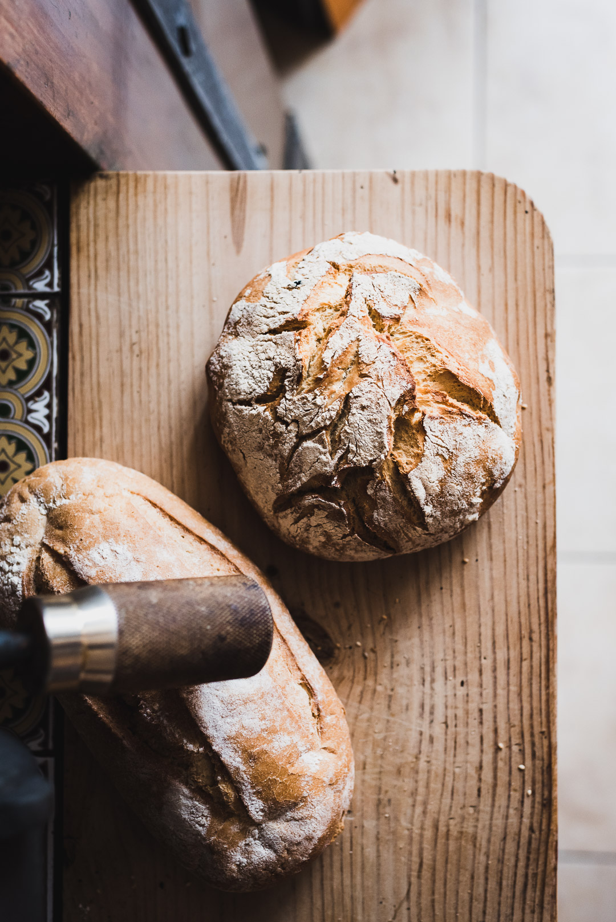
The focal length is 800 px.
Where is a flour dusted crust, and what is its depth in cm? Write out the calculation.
Pixel: (363, 399)
Edges: (286, 261), (444, 540)
Span in the image = sqrt((444 - 286)^2 + (540 - 261)^2) = 321 px
True span ≈ 19.1 cm
Distance from the camera = focal length * true span / span in the image = 800 * 19.1 / 321 = 47.6 cm
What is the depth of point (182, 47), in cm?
59.9
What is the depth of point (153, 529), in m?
0.482
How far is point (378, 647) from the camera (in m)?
0.547
